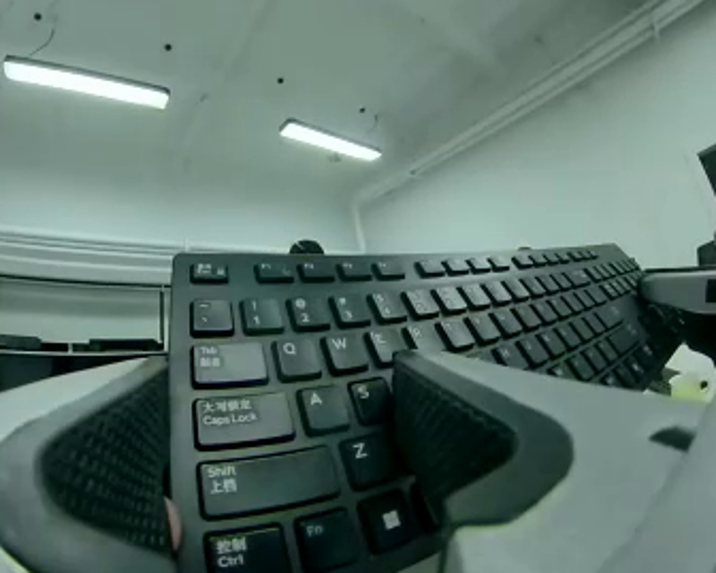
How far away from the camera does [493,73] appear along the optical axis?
9.649ft

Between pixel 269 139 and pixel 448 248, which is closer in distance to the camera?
pixel 269 139

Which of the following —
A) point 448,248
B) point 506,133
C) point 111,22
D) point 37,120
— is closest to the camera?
point 111,22

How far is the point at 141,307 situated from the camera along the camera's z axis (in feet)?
9.825

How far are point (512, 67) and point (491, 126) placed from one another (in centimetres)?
72.3

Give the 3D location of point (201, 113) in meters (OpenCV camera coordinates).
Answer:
(-1.501, -1.658, 2.571)

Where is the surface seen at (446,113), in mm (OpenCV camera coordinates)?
(1158, -2021, 3575)

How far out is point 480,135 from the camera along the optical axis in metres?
3.192

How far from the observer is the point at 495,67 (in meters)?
2.826

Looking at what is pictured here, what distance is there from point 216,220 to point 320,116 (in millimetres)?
1689

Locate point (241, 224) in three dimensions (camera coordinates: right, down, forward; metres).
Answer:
(-1.329, -0.686, 3.504)

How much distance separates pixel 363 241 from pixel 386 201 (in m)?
0.659

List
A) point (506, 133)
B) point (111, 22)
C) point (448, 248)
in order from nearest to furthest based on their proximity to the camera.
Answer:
point (111, 22), point (506, 133), point (448, 248)

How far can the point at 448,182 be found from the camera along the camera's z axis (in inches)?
147.64

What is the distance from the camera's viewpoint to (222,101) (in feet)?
8.193

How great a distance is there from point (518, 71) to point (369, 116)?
172.4cm

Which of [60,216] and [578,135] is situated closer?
[60,216]

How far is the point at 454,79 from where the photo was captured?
3.105 metres

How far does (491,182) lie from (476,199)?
0.249 meters

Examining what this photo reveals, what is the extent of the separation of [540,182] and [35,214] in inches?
195.76

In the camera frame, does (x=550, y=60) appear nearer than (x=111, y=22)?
No

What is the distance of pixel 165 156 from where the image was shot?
2.907 meters

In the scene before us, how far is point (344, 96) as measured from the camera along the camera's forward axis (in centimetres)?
302.2
